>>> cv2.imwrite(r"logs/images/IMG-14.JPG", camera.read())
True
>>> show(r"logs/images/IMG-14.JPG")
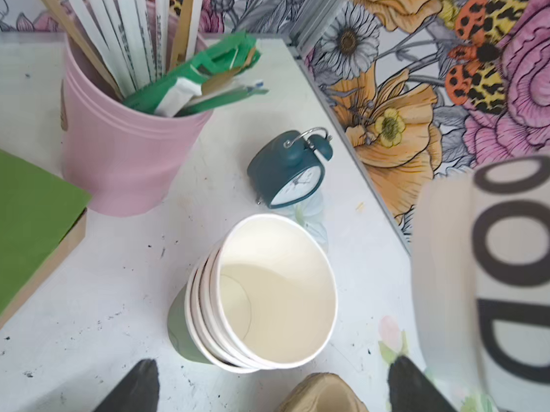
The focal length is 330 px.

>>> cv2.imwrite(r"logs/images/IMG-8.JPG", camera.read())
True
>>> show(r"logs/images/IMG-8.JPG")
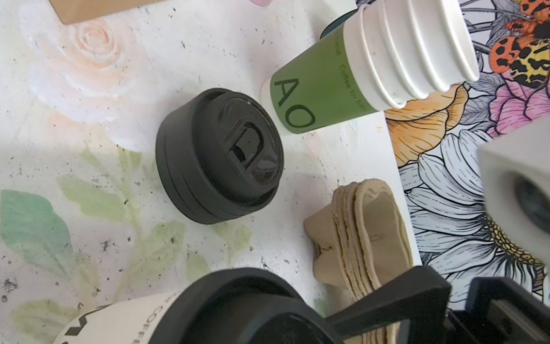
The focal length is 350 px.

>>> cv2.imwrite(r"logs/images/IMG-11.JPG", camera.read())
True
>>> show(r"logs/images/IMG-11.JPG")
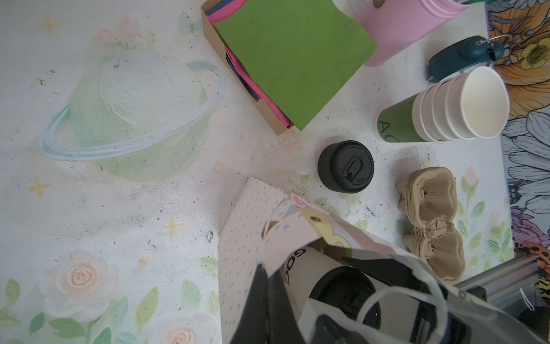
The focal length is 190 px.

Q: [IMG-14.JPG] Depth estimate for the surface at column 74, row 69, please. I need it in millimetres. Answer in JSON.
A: {"result_mm": 201}
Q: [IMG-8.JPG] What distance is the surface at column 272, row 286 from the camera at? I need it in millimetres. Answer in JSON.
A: {"result_mm": 129}
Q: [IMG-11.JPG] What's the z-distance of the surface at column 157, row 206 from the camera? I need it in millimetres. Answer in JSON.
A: {"result_mm": 308}
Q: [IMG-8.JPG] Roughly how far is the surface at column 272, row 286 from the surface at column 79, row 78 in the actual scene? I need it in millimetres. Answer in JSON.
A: {"result_mm": 171}
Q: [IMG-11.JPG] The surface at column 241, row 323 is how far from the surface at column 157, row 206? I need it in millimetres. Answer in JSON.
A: {"result_mm": 298}
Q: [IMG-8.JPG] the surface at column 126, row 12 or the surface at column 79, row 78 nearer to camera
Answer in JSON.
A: {"result": "surface at column 79, row 78"}
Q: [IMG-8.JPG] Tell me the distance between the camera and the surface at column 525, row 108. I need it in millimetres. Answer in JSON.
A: {"result_mm": 674}
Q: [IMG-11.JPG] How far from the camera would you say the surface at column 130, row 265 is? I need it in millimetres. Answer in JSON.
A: {"result_mm": 299}
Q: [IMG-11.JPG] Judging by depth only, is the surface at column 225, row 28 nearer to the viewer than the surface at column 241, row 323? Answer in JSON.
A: {"result": false}
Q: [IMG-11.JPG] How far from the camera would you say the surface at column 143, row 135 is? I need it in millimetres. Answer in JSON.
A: {"result_mm": 304}
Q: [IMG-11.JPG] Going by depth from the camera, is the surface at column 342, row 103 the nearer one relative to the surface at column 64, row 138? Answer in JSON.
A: {"result": false}
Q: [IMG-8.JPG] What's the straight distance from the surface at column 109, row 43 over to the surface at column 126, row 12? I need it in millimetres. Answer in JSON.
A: {"result_mm": 36}
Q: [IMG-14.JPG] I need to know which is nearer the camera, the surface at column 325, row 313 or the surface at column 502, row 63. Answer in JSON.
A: {"result": "surface at column 325, row 313"}
